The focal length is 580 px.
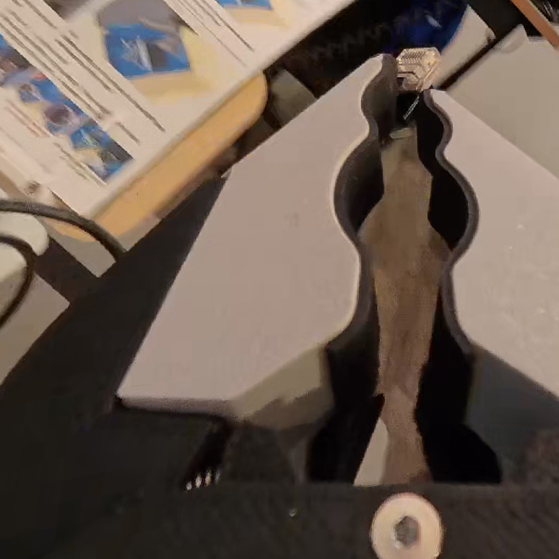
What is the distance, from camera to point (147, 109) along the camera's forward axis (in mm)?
553

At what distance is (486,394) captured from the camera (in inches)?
2.82

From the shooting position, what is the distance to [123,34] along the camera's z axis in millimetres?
545

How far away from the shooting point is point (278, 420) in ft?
0.240

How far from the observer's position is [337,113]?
0.359 feet

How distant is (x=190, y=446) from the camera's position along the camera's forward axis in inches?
2.71

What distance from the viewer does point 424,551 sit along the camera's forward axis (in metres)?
0.056

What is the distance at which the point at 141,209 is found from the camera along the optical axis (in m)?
0.557
